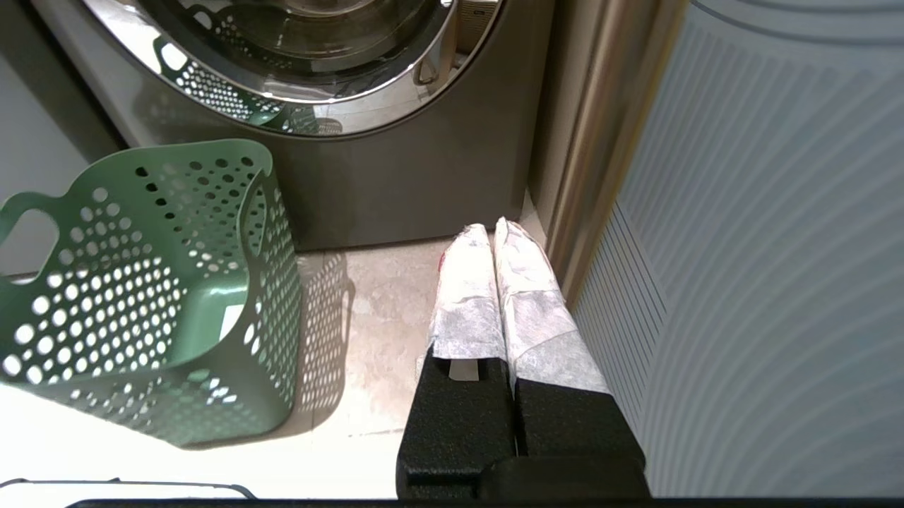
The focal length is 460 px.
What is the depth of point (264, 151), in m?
0.696
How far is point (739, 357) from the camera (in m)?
0.295
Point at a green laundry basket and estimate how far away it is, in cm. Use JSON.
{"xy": [176, 232], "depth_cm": 79.1}
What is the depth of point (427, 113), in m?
0.724
